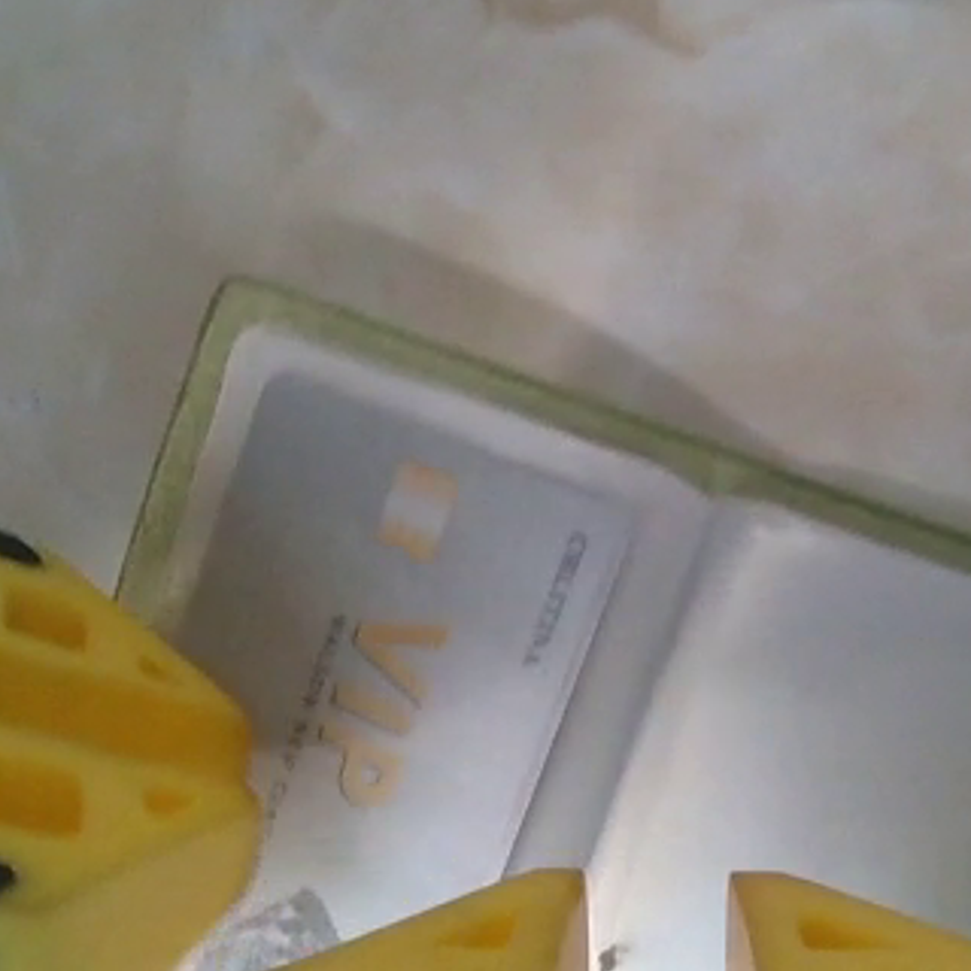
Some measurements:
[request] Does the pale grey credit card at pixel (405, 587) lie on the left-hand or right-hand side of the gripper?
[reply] Left.
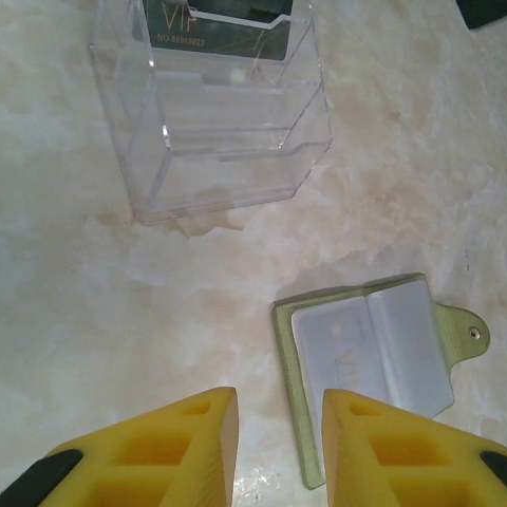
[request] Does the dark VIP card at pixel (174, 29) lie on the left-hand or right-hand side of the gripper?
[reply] Left.
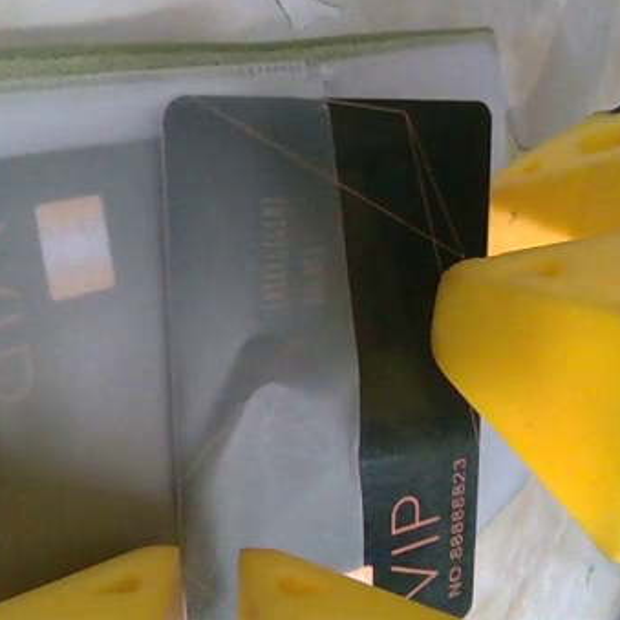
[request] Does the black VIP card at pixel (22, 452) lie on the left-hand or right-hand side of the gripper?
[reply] Left.
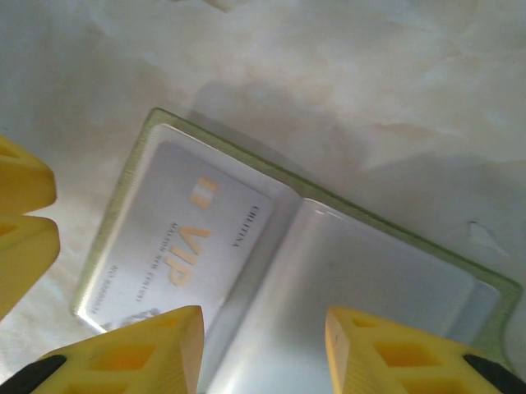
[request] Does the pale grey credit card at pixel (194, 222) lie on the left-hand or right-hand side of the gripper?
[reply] Left.
